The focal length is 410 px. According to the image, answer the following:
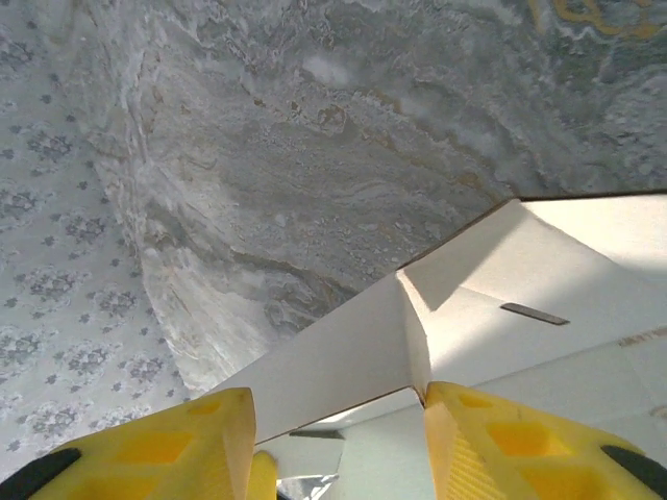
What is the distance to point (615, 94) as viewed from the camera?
14.0 cm

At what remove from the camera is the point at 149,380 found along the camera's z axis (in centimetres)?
62.6

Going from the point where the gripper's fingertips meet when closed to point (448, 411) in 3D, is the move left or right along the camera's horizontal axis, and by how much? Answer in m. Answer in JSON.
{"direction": "right", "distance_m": 0.020}

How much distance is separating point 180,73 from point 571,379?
0.325 meters

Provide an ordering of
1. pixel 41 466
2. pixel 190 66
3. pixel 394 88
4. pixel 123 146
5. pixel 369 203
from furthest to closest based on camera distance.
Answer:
pixel 123 146 → pixel 190 66 → pixel 369 203 → pixel 394 88 → pixel 41 466

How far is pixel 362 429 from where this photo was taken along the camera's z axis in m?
0.274

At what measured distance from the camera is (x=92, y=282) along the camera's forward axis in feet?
1.865

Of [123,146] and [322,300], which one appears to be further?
[123,146]

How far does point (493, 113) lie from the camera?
0.169 meters

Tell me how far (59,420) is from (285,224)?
1.597 ft

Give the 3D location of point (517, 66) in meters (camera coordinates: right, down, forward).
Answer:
(0.071, -0.072, 0.157)

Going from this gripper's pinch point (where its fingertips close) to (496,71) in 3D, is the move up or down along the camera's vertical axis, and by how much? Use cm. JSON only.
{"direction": "up", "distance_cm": 10.8}

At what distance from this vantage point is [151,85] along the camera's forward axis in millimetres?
351

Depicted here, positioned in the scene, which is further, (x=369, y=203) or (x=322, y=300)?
(x=322, y=300)

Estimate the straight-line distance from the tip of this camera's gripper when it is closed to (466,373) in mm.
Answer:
113

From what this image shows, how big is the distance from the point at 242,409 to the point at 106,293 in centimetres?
58.6

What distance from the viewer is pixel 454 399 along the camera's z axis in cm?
8.0

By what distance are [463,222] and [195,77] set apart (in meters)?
0.228

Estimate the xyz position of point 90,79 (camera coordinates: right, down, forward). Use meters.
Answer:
(-0.262, -0.183, 0.431)

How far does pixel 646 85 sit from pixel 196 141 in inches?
11.79

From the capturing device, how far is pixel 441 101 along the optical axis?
18.3 cm

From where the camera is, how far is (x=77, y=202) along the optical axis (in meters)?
0.553

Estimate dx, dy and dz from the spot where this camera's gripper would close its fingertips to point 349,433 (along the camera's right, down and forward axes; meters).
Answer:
(0.009, 0.091, 0.185)

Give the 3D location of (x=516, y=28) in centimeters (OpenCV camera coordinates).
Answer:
(6.9, -8.4, 15.2)

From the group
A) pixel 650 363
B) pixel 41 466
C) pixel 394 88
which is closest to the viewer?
pixel 41 466

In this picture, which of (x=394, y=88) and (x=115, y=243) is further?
(x=115, y=243)

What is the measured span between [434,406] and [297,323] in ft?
0.846
